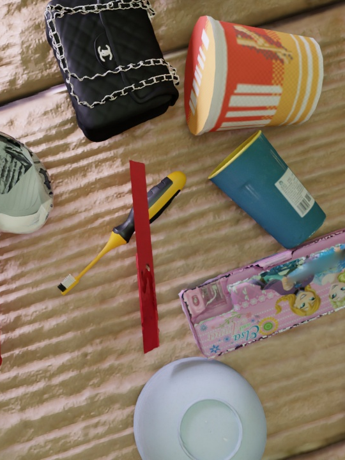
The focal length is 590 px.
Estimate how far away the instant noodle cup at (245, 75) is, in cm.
64.5
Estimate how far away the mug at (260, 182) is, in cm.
65.7
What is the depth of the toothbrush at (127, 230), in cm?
67.4
